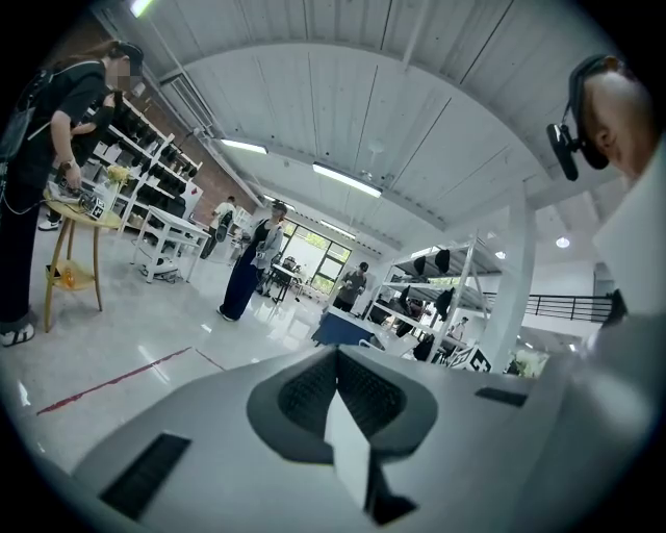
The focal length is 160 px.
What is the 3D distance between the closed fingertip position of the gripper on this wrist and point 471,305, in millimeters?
1858

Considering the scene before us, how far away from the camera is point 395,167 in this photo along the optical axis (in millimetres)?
1975

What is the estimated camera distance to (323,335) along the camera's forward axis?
1.85m

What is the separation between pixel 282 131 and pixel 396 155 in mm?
1982

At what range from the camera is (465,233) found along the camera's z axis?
6.714 ft

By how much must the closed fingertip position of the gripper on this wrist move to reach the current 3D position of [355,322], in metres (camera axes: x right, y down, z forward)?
(0.296, 0.707, 1.959)

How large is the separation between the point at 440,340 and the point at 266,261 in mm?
1895

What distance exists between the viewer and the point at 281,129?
2112 mm

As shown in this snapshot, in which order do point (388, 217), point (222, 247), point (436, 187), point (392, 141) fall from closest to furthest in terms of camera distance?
point (392, 141) < point (436, 187) < point (388, 217) < point (222, 247)

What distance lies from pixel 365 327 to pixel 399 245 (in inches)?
120.58

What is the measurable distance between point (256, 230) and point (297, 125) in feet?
6.01

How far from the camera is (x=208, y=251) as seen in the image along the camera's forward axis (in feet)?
10.99

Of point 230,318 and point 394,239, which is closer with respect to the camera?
point 230,318

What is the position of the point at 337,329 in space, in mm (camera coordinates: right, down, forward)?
(56, 785, 1880)

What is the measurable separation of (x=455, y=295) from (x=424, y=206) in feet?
6.47

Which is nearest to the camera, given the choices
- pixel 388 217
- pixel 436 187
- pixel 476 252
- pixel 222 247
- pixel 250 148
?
pixel 476 252

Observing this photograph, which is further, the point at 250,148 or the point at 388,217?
the point at 388,217

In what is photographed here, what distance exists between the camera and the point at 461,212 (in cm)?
202.7

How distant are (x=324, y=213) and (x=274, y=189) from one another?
68.79 inches

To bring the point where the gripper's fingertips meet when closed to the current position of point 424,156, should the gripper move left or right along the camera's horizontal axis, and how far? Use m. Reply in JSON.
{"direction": "right", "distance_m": 1.131}

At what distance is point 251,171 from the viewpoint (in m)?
4.08

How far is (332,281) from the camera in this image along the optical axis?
4.52 meters

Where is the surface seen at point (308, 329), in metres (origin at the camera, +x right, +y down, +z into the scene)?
(-0.460, 1.172, 2.789)

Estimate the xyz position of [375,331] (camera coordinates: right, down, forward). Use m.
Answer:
(0.628, 0.971, 2.206)

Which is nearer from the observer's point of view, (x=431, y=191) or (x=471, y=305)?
(x=471, y=305)

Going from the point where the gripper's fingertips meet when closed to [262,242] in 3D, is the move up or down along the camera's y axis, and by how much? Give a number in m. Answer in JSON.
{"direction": "up", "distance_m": 0.337}

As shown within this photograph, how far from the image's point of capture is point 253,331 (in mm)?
1764
